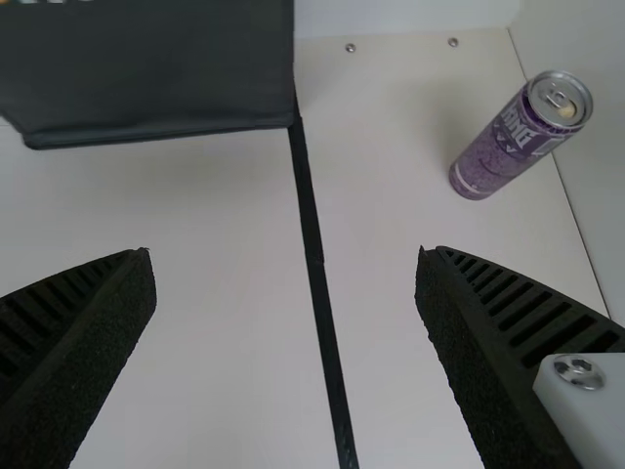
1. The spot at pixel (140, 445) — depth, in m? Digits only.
0.345
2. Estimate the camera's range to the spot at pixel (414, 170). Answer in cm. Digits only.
44.7
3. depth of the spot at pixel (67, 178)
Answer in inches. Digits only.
16.2
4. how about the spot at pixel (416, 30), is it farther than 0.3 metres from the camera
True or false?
true
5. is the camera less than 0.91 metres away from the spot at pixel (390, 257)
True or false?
true
